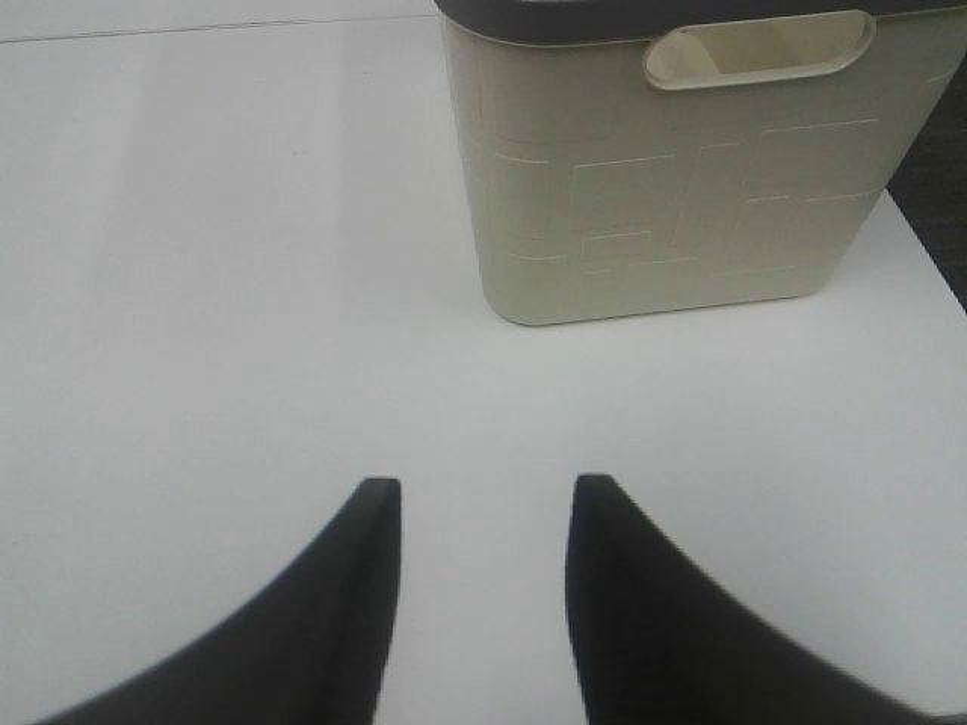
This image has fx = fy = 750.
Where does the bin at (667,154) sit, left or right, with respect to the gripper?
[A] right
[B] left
[A]
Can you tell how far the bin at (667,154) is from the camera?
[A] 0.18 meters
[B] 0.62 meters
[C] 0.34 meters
[C]
